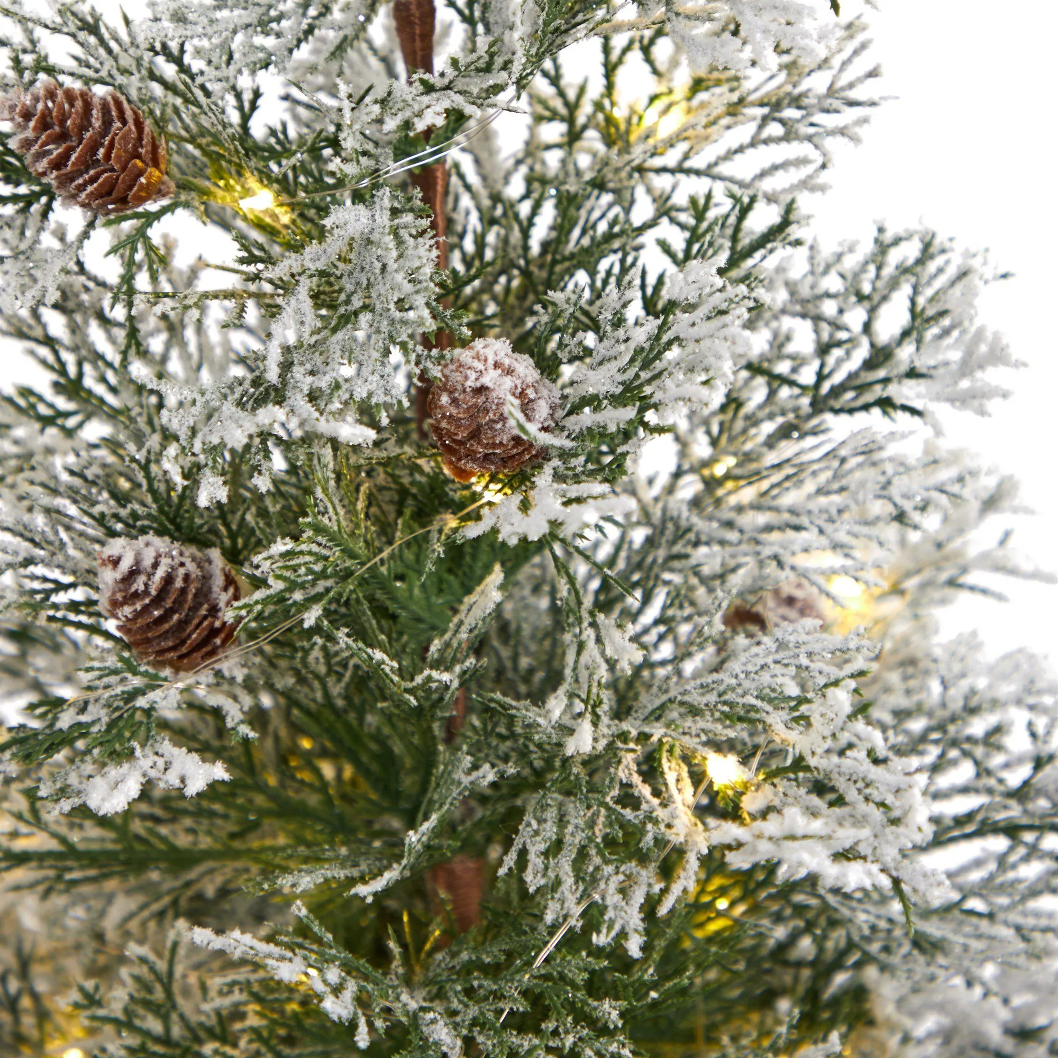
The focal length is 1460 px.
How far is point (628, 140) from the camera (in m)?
0.459
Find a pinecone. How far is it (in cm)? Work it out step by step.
Location: (485, 409)
Edge pixels: (467, 480), (507, 340)
Size in the image = √((507 - 467)² + (480 - 340)²) = 146 px
Actual size ≈ 3.6 cm
Distance = focal length · actual size / size in the image = 1460 · 3.6 / 146 = 36.0 cm
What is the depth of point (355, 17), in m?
0.388
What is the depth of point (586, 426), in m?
0.356
